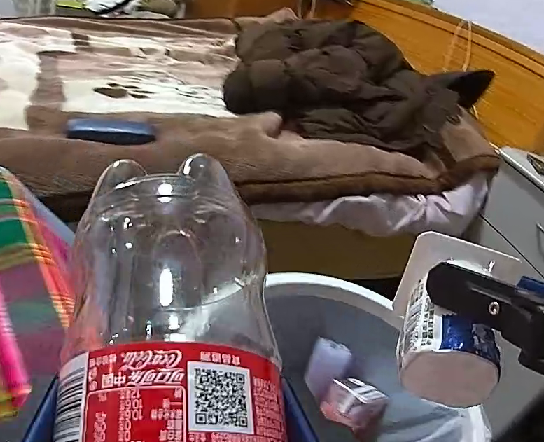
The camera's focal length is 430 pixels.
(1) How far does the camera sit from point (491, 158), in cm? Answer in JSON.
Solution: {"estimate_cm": 85.5}
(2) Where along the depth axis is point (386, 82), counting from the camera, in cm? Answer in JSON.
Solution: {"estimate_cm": 97.2}
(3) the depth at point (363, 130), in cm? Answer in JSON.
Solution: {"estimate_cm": 87.3}
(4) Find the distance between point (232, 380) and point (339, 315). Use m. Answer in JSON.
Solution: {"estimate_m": 0.291}
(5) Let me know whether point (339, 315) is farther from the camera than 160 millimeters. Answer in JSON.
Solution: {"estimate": true}
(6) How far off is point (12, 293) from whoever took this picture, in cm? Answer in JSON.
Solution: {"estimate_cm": 25.6}
